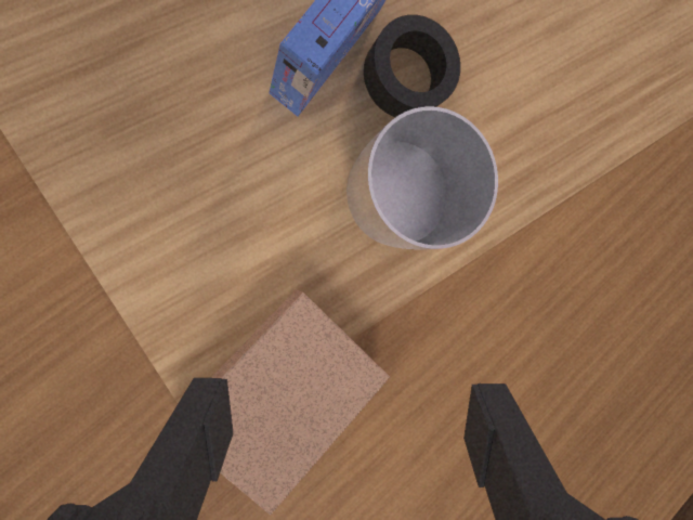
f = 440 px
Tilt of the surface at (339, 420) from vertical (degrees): 90°
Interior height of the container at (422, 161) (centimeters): 4.4 cm
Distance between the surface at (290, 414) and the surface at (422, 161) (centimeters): 15.1 cm
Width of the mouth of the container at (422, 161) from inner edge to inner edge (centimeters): 6.2 cm
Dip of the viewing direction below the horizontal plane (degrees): 75°
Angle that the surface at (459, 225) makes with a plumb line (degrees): 2°
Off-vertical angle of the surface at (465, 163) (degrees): 3°
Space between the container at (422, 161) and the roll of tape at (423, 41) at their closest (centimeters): 1.0 cm
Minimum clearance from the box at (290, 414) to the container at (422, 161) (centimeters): 4.6 cm
